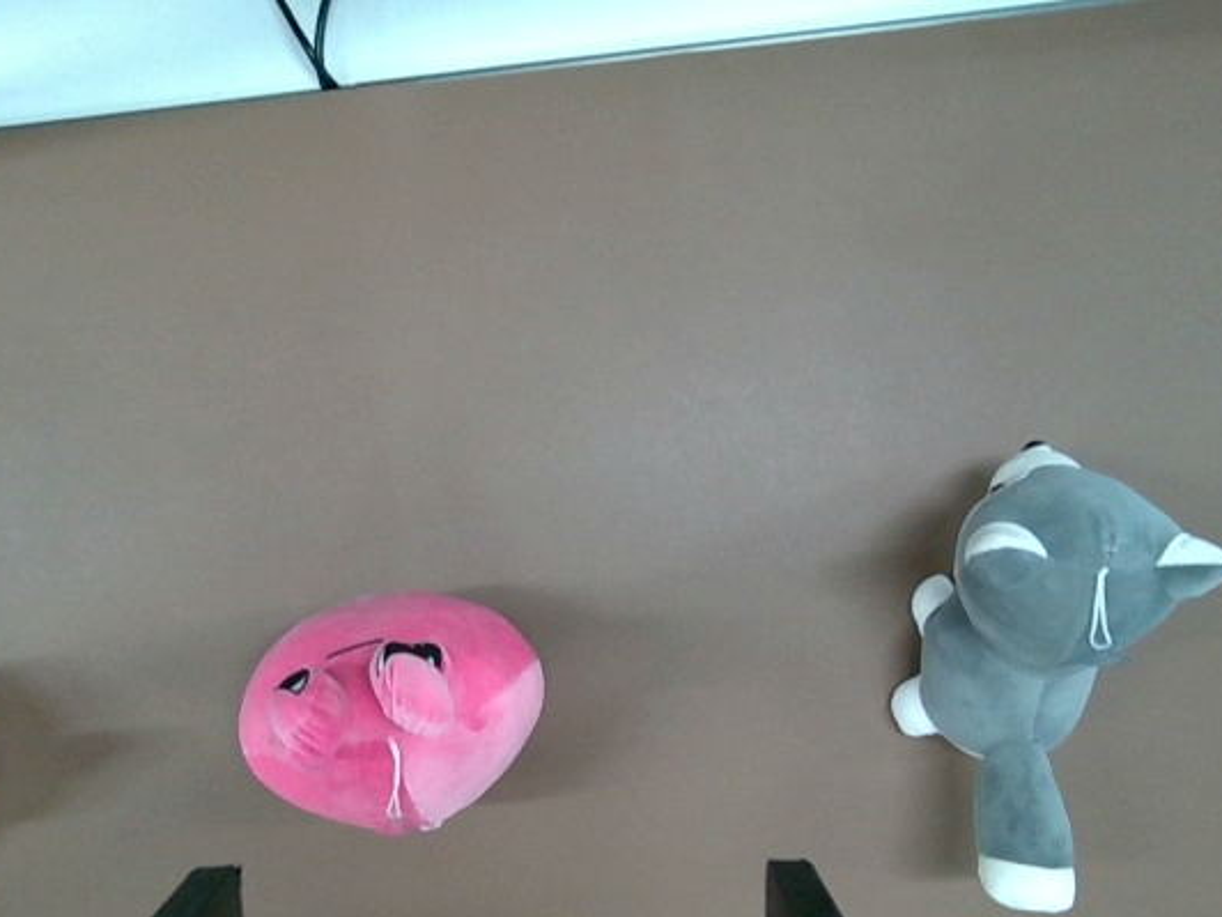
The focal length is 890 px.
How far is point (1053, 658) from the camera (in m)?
0.49
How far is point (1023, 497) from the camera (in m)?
0.49
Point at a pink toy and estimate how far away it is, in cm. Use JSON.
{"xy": [398, 702], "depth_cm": 44.9}
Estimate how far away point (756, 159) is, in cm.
61.1
